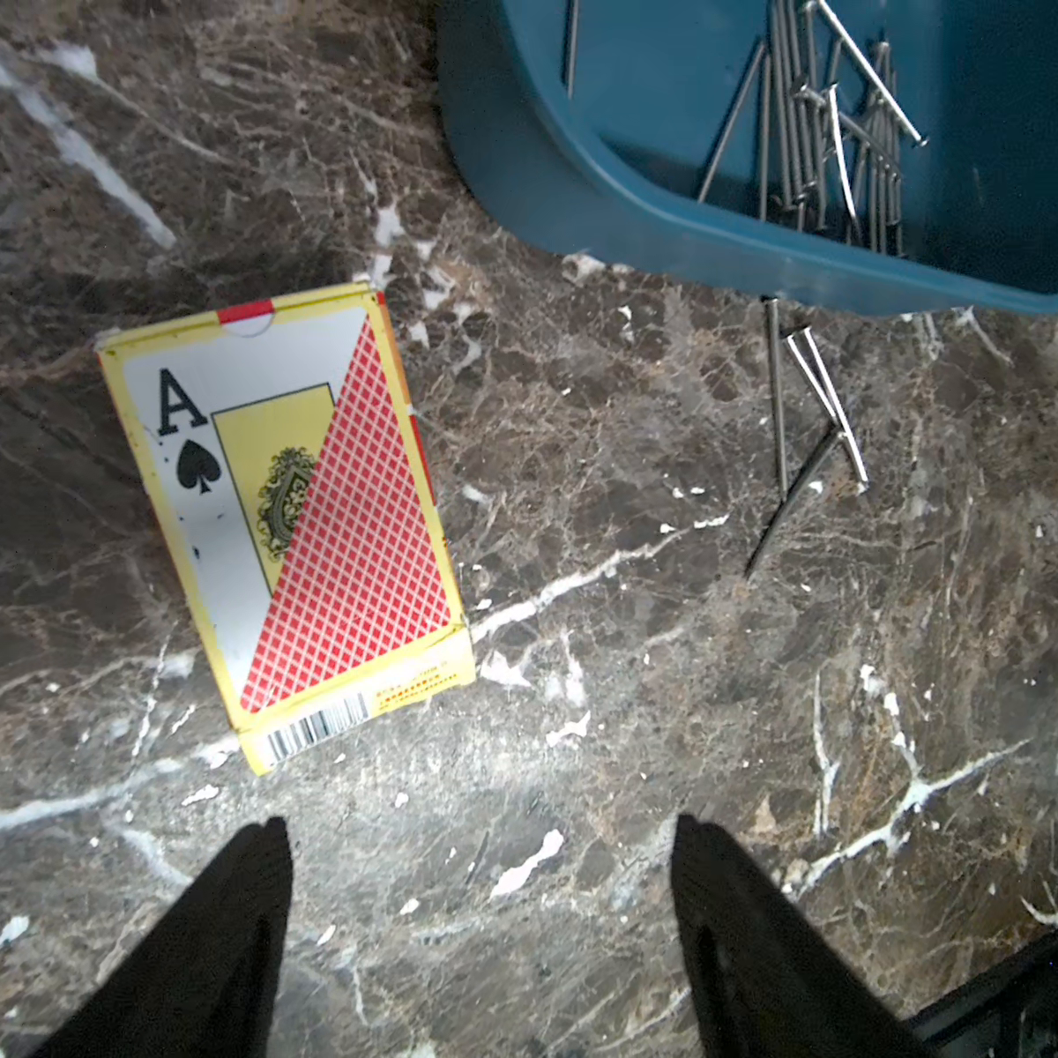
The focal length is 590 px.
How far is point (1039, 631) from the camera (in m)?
0.329
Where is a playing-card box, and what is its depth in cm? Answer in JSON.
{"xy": [261, 398], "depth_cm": 14.3}
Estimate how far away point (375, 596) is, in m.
0.158
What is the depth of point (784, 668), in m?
0.250
